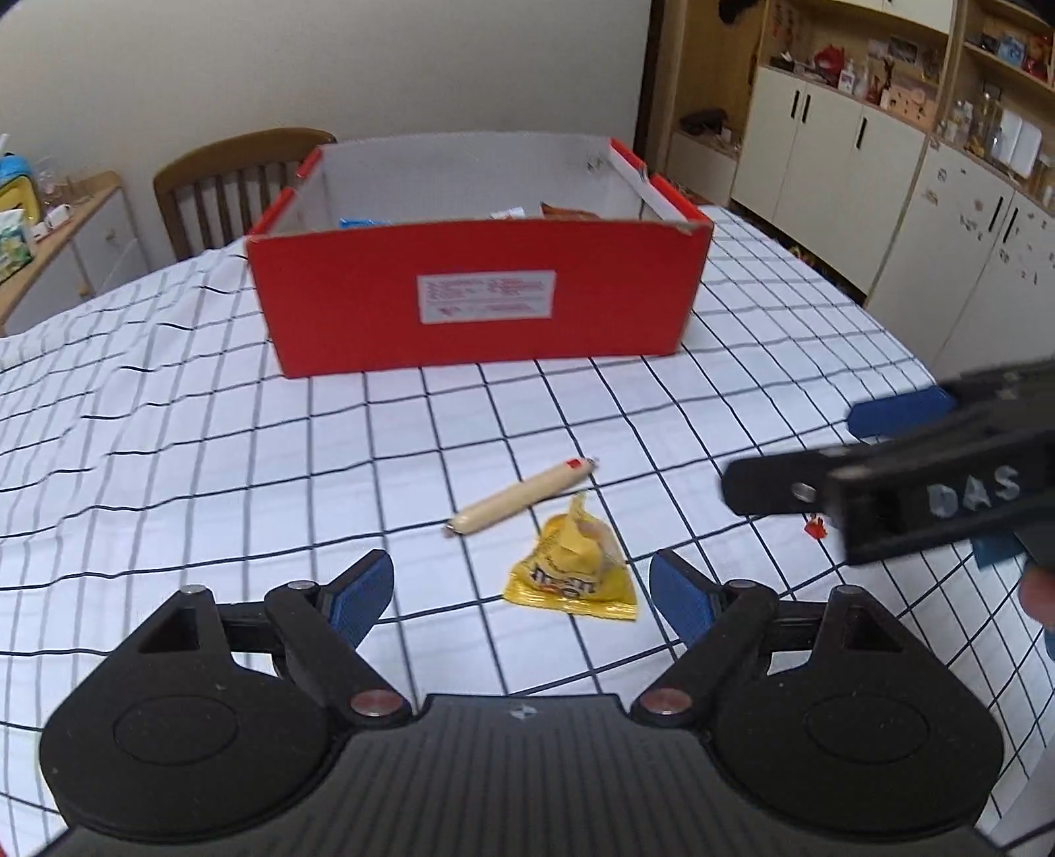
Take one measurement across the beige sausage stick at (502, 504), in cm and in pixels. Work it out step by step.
Physical size ≈ 8.9 cm
Opposite edges: (445, 531), (595, 462)
Size in pixels = sqrt((595 - 445)^2 + (531 - 462)^2) = 165 px
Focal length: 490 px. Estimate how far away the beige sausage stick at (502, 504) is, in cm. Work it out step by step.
Distance from the camera = focal length * physical size / size in pixels = 490 * 8.9 / 165 = 26.4 cm
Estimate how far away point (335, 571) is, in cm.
22.4
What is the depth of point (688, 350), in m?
0.356
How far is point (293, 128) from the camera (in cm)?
78.7
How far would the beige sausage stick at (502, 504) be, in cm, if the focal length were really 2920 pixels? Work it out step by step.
Distance from the camera = focal length * physical size / size in pixels = 2920 * 8.9 / 165 = 157.5 cm
